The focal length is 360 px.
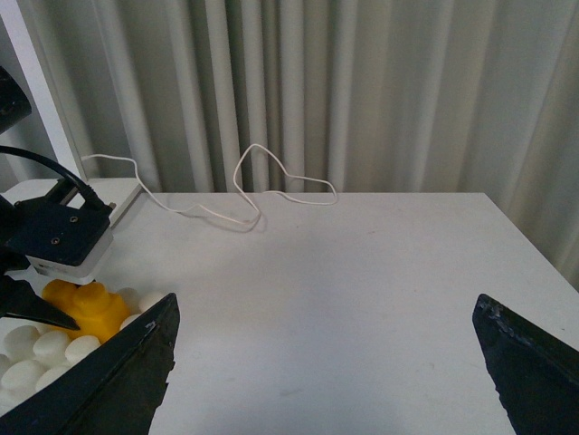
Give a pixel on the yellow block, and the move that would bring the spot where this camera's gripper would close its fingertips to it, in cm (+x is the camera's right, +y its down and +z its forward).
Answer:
(86, 309), offset (-17.1, 4.8, 18.6)

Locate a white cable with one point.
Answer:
[245,196]

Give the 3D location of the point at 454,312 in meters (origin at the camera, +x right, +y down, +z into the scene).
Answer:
(0.169, 0.092, 0.367)

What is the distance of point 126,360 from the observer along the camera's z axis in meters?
0.073

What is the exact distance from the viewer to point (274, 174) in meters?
0.618

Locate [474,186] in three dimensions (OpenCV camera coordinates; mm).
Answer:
(332, -64, 644)

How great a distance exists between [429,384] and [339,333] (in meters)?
0.088

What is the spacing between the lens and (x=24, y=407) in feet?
0.199

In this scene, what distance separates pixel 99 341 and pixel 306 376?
0.180m

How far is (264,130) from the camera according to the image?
0.574m

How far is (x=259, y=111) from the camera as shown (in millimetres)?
555

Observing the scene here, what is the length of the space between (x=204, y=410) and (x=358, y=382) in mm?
127

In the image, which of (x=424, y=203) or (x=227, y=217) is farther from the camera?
(x=424, y=203)

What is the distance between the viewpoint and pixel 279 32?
51.5 cm

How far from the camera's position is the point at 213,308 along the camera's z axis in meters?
0.378

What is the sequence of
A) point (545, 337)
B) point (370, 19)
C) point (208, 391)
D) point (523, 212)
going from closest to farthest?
1. point (545, 337)
2. point (208, 391)
3. point (370, 19)
4. point (523, 212)

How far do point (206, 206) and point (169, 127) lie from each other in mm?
163

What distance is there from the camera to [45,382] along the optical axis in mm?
278

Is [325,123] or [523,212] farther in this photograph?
[523,212]
